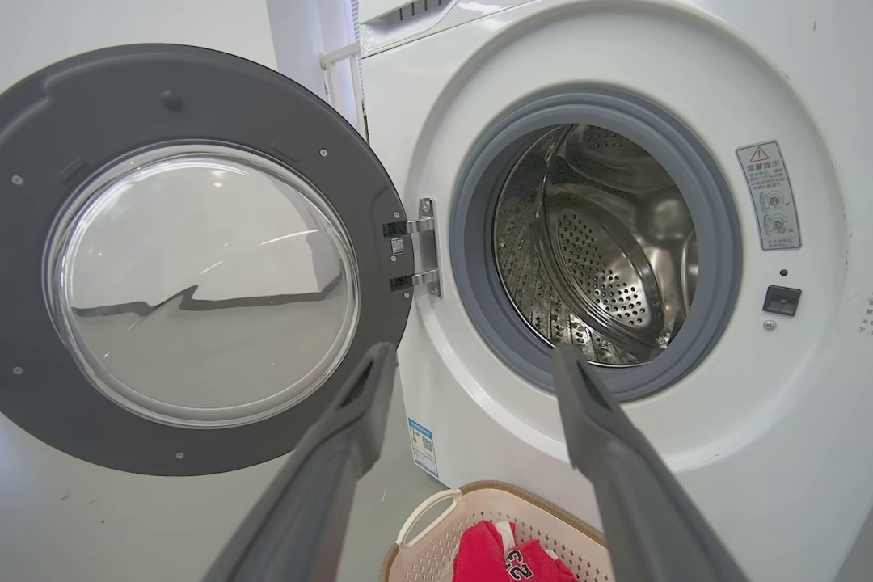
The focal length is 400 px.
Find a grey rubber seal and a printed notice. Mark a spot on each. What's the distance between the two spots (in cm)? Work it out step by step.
Grey rubber seal: pixel (122, 99), depth: about 34.5 cm
Printed notice: pixel (761, 158), depth: about 29.0 cm
Offset in the image plane: about 53.9 cm
Depth offset = 34.5 - 29.0 = 5.5 cm
Straight-line distance = sqrt(offset in the image plane^2 + depth offset^2) = sqrt(53.9^2 + 5.5^2) = 54.2 cm
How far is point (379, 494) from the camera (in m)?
0.769
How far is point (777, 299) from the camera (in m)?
0.311
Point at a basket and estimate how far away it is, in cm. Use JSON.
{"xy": [488, 499], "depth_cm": 58.5}
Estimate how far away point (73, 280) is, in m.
0.355
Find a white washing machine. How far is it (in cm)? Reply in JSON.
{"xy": [685, 164], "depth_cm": 32.3}
